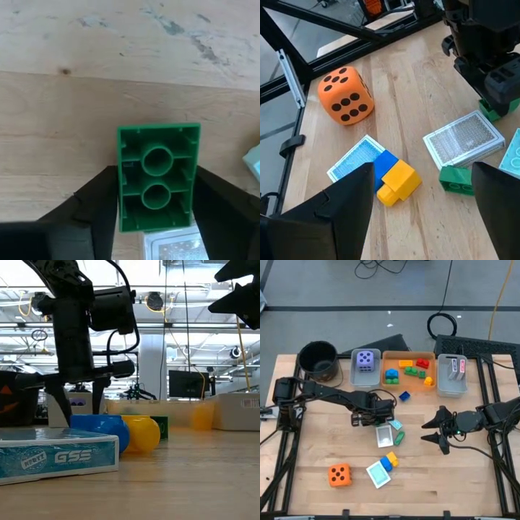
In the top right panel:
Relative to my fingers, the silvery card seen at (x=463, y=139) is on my right.
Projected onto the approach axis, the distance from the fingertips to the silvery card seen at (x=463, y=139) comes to 195 mm.
